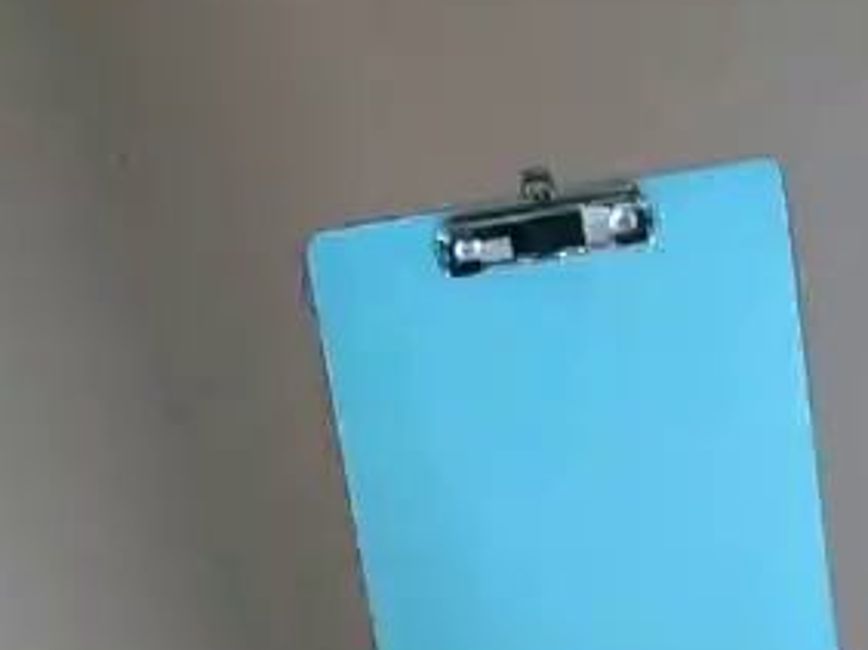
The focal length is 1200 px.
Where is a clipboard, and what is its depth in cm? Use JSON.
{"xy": [567, 383], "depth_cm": 56.0}
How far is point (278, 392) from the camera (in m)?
0.560
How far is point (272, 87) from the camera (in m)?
0.538
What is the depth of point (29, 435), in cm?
56.3
